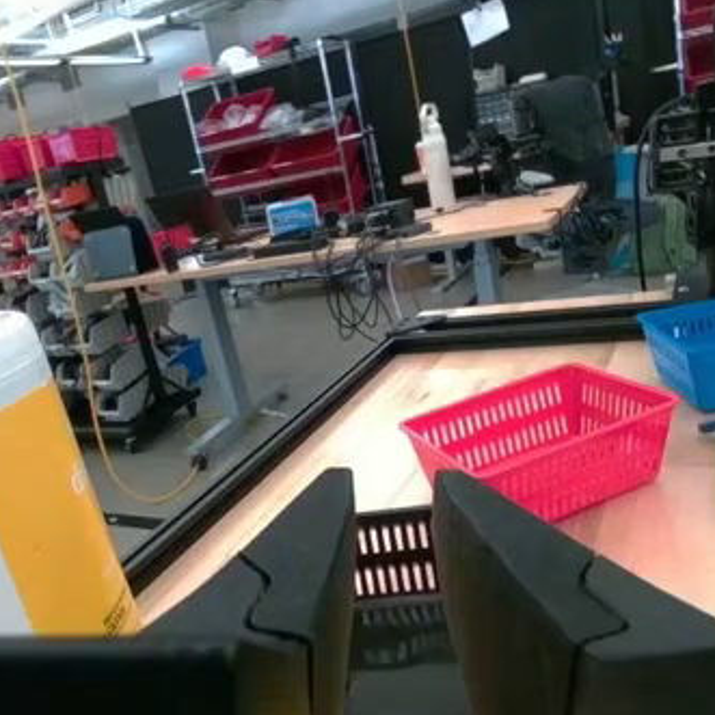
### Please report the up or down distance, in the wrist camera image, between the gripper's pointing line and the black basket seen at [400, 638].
Roughly 7.6 inches down.

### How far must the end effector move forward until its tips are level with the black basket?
Around 7.9 inches to go.

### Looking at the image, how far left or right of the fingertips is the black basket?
Approximately 1.0 inches right.

